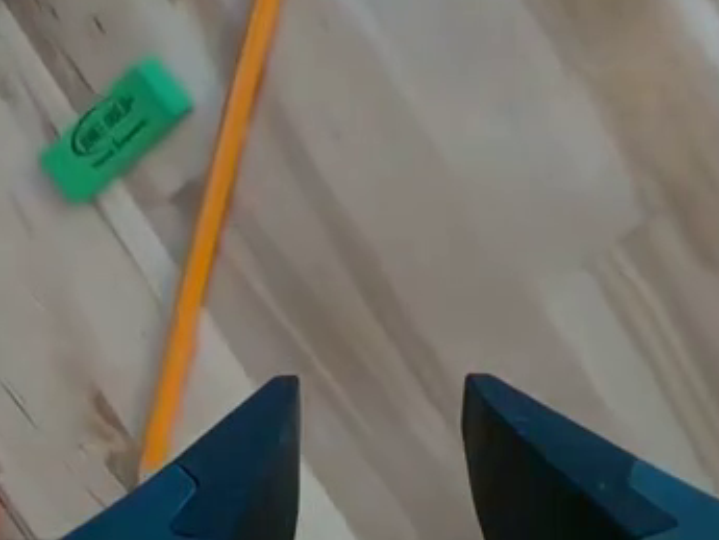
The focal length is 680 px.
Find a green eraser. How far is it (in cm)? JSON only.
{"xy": [142, 107], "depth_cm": 20.6}
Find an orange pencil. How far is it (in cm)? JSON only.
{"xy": [267, 13], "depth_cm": 20.1}
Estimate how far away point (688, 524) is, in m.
0.062
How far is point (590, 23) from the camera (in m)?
0.196
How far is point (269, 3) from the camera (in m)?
0.201
